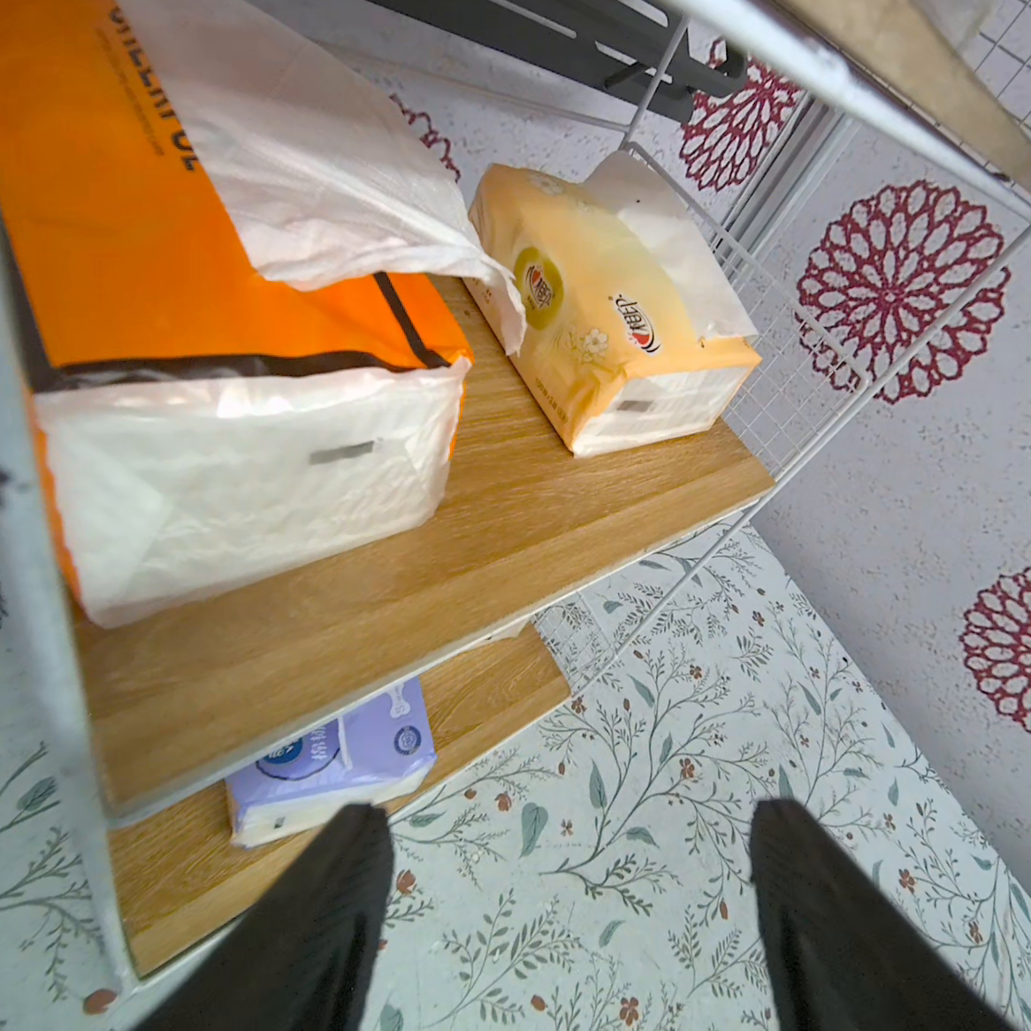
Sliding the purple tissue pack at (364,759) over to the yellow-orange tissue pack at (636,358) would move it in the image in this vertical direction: up.
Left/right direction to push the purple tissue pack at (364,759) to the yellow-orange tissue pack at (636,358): right.
